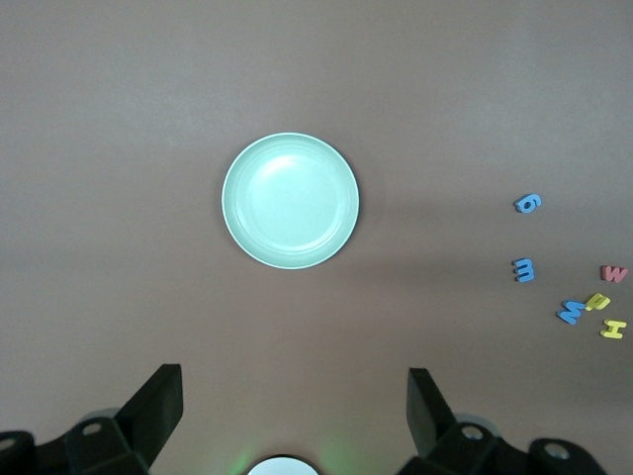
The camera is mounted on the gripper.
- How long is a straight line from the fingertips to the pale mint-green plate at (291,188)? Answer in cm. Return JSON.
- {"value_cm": 43.7}
